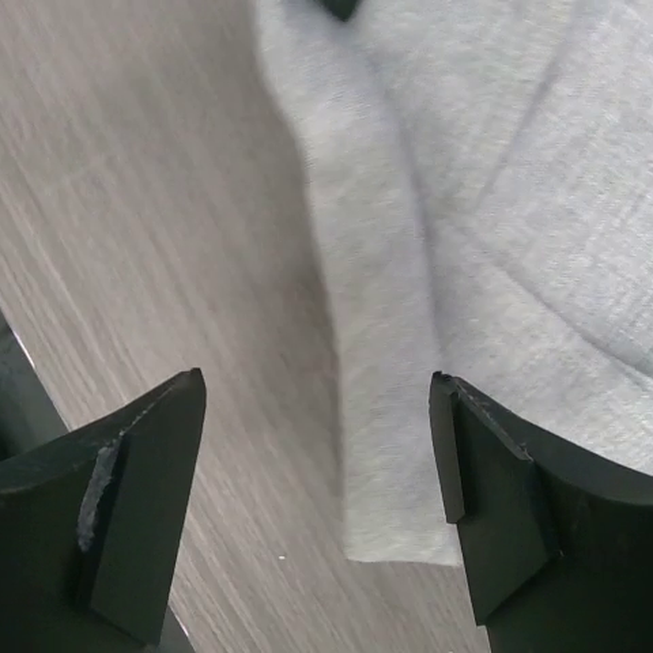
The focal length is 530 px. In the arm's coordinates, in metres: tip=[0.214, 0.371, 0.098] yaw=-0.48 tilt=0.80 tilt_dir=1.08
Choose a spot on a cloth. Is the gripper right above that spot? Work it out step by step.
Cloth: pixel (533, 173)
Where the gripper would land: (318, 354)
Error right in the image ≈ 0.090 m
Error up in the image ≈ 0.078 m
Image right, in the arm's axes = (cos(yaw), sin(yaw)) = (cos(-0.48), sin(-0.48)) = (0.887, -0.462)
Image up, in the arm's axes = (-sin(yaw), cos(yaw)) = (0.462, 0.887)
Move = error right · image right + error up · image up = 0.090 · (0.887, -0.462) + 0.078 · (0.462, 0.887) = (0.116, 0.028) m
Goal = tip + move = (0.214, 0.371) + (0.116, 0.028) = (0.330, 0.399) m
Distance to move = √(0.116² + 0.028²) = 0.119 m
Lined up (within 0.02 m)? 0.119 ≥ 0.02, so no
